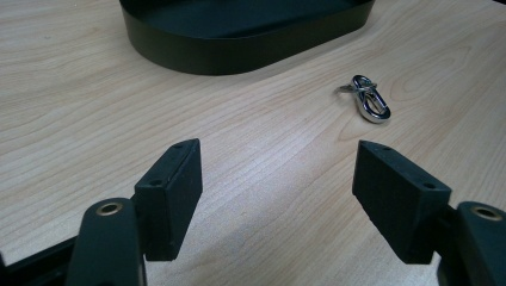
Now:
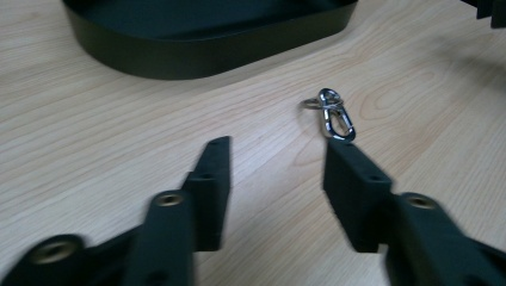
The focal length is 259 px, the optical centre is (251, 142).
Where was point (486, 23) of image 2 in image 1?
[501, 11]
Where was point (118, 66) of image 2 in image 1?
[174, 65]
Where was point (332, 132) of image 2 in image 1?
[369, 111]
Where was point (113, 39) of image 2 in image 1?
[173, 41]
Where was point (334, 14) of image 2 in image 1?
[356, 11]
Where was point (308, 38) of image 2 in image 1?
[333, 34]
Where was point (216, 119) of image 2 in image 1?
[265, 106]
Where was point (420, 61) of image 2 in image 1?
[439, 49]
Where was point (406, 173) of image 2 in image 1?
[441, 144]
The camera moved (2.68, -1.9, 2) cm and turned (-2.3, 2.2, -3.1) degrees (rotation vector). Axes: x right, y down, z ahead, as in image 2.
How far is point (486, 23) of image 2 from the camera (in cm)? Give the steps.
Match in image 1: (501, 11)
Lens distortion: small
With the camera's turn undone = (501, 11) rotated by (2.3, -2.2, 3.1) degrees = (494, 16)
Parallax in x = 494 - 486 = 8 px, too small to triangulate
Estimated depth ≈ 36.7 cm
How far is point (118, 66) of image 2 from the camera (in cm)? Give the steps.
Match in image 1: (174, 65)
Lens distortion: small
With the camera's turn undone = (174, 65) rotated by (2.3, -2.2, 3.1) degrees = (167, 48)
Parallax in x = 167 - 118 = 49 px
Pixels from centre = 167 - 251 = -84 px
Depth = (focal length · move right - pixels from centre · move ahead) / parallax = (259 · 2.68 - (-84) · 2) / 49 = (694.12 - (-168)) / 49 = 862.12 / 49 = 17.6 cm
